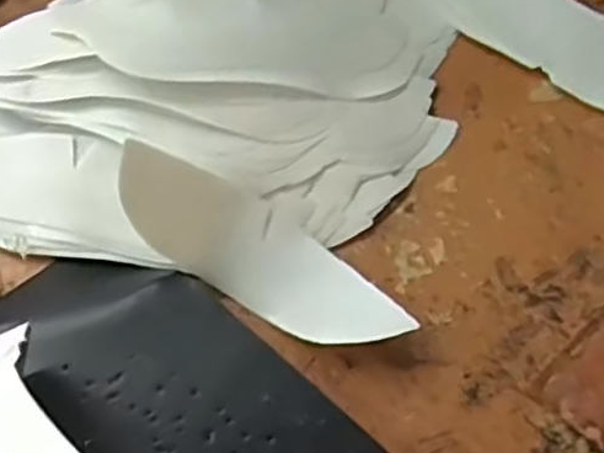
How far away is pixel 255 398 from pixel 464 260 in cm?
14.8

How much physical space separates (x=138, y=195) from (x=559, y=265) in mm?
237

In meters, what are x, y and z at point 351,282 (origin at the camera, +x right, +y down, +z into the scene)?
(0.027, 0.032, 0.445)

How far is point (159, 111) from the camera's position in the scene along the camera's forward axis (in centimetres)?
46.0

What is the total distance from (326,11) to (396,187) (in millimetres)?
125

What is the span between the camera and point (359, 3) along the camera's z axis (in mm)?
536

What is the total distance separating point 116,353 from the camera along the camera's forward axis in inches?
16.22

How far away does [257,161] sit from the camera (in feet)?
1.510

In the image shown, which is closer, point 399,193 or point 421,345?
point 421,345

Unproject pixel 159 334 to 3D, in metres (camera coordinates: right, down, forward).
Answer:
(-0.078, 0.059, 0.418)

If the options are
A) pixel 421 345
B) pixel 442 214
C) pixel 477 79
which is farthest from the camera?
pixel 477 79

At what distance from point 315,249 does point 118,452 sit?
0.160m

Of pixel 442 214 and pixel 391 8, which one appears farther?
pixel 391 8

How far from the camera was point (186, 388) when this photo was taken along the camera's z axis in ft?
1.319

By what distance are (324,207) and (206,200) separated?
7.0 centimetres

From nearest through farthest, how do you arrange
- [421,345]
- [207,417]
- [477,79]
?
[207,417] < [421,345] < [477,79]

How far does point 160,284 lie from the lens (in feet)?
1.433

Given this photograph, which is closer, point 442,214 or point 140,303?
point 140,303

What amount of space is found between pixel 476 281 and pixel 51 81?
0.900ft

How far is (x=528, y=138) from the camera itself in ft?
1.643

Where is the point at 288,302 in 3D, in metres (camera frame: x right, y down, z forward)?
(-0.008, 0.043, 0.445)

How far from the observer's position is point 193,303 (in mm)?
428

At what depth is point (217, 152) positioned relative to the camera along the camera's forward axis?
45.5 cm
